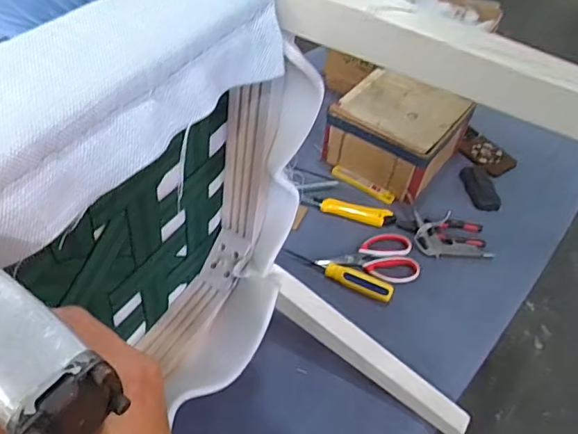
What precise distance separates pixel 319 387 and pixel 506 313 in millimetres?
374

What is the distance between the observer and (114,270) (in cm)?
54.6

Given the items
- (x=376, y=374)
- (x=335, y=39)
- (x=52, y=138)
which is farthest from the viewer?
(x=376, y=374)

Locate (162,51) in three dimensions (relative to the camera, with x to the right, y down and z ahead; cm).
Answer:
(-8.8, -11.4, 35.6)

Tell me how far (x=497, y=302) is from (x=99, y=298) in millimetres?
662

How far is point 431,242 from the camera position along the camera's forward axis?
948mm

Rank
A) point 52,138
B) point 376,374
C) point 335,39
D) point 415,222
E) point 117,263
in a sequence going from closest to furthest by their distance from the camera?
point 52,138
point 335,39
point 117,263
point 376,374
point 415,222

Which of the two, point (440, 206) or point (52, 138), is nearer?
point (52, 138)

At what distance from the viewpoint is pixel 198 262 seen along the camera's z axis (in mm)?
735

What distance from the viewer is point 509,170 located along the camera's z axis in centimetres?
113.7

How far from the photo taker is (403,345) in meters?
0.81

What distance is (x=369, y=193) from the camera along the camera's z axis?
3.456 feet

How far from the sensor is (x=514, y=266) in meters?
0.94

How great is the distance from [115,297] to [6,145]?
0.32 metres

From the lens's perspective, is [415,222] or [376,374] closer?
[376,374]

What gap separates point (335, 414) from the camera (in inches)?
28.48

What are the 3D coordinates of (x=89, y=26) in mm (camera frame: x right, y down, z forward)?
(-140, -133, 358)

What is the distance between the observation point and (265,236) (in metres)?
0.71

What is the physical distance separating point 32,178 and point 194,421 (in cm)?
47.6

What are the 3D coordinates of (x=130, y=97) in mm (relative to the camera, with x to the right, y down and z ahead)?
(-108, -81, 350)

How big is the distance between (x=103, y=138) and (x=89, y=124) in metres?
0.01

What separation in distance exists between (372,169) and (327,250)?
0.683 feet
